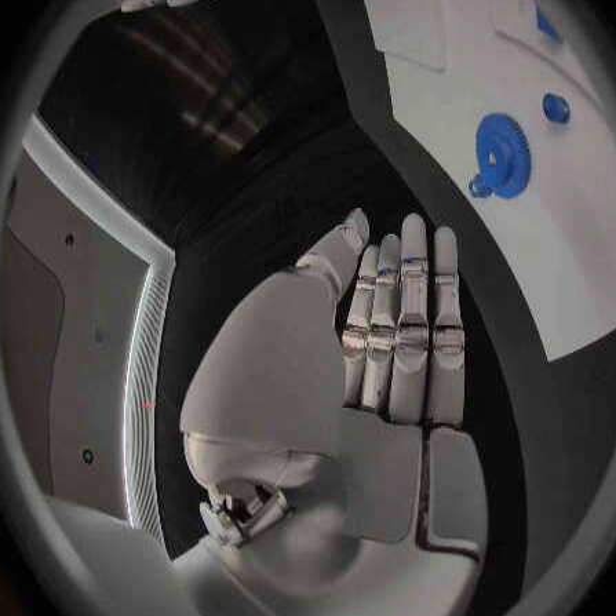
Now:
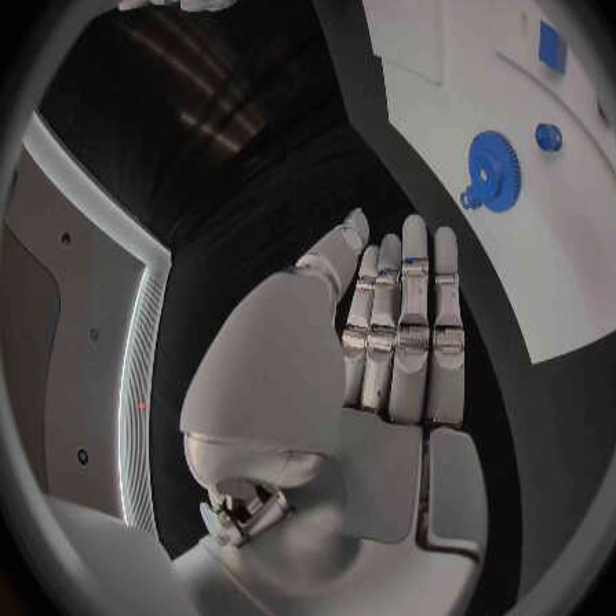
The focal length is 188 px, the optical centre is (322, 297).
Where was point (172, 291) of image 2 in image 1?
[176, 291]
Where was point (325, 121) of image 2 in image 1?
[328, 119]
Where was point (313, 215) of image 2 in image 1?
[316, 213]
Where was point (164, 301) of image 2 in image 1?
[168, 301]
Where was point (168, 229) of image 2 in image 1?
[172, 229]
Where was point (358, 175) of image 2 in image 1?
[361, 172]
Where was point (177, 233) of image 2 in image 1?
[180, 233]
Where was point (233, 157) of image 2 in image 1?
[236, 156]
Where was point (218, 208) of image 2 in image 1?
[221, 208]
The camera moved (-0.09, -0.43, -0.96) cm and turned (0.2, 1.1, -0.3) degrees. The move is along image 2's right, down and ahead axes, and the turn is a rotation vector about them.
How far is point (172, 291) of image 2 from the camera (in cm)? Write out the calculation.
In image 1: (176, 291)
Lens distortion: too large to triangulate
Depth by eye ≈ 123.3 cm
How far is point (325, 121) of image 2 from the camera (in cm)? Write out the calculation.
In image 1: (328, 119)
Lens distortion: too large to triangulate
Depth by eye ≈ 103.9 cm
